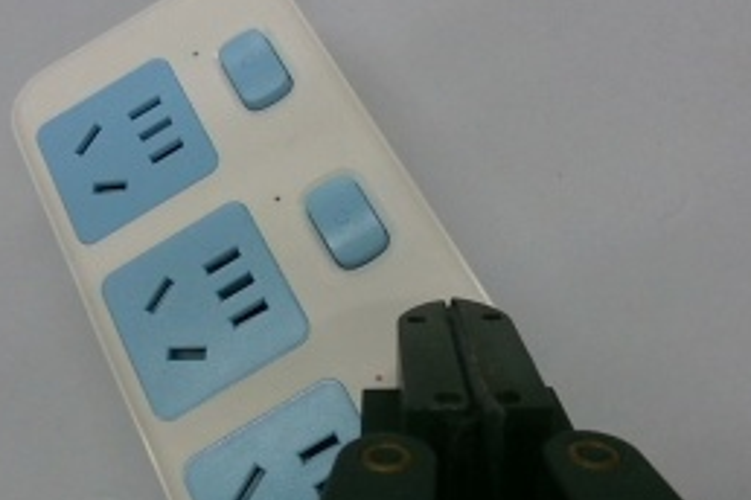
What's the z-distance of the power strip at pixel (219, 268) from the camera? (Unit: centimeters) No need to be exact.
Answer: 13 cm
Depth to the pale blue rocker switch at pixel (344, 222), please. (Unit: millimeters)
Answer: 123 mm
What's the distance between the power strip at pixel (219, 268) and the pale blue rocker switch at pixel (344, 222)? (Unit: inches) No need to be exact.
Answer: 1 in
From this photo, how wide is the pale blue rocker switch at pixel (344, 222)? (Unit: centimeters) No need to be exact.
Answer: 1 cm
